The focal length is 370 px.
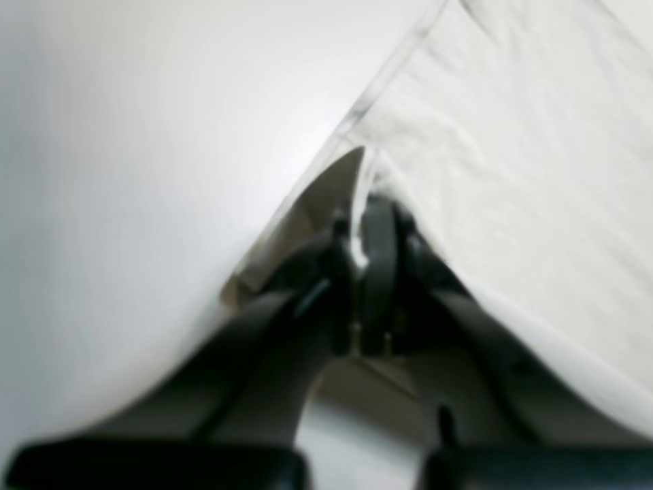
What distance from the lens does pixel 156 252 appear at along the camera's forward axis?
177 millimetres

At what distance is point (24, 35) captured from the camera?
18.7 cm

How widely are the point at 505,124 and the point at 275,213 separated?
17.4cm

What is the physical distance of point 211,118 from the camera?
0.197 m

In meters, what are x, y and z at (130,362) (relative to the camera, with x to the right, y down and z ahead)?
(-0.082, 0.050, 0.164)

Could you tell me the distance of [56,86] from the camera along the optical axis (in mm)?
184

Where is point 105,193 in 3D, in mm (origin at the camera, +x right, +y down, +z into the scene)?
(-99, -23, 178)

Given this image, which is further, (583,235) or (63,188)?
(583,235)

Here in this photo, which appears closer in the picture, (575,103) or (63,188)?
(63,188)

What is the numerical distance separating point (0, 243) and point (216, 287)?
86 millimetres

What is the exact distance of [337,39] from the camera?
0.228 metres

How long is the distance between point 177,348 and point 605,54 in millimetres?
391

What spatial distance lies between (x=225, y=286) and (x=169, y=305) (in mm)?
25

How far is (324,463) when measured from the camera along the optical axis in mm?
179

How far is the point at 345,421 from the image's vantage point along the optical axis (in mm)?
182

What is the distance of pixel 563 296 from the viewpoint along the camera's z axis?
23.4 cm

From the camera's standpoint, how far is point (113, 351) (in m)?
0.164

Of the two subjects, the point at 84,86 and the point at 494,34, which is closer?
the point at 84,86

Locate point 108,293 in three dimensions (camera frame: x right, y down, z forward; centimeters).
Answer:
(-9.3, 2.1, 16.9)

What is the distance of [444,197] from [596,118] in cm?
16.8

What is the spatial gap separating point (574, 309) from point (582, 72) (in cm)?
19.5
